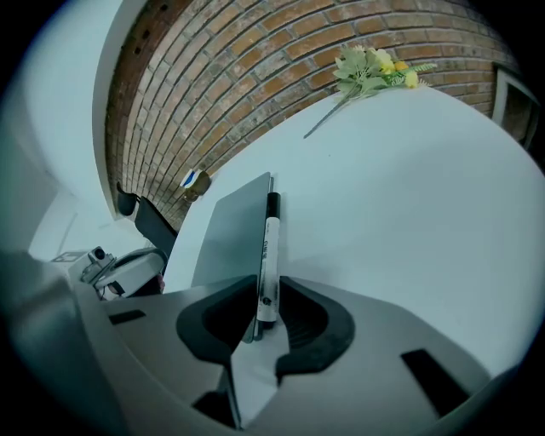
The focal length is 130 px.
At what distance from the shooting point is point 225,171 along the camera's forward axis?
416mm

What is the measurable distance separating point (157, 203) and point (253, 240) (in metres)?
1.343

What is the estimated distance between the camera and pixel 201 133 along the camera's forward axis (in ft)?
1.569

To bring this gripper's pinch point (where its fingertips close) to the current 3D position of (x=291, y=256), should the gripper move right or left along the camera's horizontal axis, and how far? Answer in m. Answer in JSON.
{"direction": "right", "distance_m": 0.028}

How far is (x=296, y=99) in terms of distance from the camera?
356 mm

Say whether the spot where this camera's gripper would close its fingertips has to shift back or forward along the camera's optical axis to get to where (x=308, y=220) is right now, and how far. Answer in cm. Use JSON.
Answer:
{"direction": "forward", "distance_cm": 2.4}

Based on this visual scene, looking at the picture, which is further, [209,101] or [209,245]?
[209,101]

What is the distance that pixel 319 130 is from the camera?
20.1cm

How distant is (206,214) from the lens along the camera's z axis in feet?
1.063

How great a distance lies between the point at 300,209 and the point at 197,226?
0.951ft

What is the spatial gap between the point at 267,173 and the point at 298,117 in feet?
0.739

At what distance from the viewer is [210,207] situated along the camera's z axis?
32.9 cm

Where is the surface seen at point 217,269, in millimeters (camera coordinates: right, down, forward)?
(-75, 78, 167)

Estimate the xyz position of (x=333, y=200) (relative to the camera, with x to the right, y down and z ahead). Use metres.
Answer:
(0.064, -0.014, 0.123)

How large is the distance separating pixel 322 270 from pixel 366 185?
9.1 centimetres

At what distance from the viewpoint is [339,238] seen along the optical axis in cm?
10.3

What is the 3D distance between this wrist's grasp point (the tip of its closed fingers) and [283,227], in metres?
0.059

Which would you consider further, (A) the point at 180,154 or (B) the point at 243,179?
(A) the point at 180,154

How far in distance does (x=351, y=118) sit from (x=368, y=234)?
201 mm

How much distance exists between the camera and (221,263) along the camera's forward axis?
0.168 metres

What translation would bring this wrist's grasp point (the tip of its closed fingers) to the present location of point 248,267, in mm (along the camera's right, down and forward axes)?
(-18, 7, 31)

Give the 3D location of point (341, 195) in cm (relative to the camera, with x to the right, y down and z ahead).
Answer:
(7.2, -1.9, 12.0)

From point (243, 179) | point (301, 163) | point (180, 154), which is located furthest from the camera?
point (180, 154)

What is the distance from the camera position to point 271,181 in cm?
20.0

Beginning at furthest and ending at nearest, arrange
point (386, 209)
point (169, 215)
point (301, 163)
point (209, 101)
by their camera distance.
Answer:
point (169, 215) > point (209, 101) > point (301, 163) > point (386, 209)

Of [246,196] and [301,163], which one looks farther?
[246,196]

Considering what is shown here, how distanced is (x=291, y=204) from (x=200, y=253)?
19.3 cm
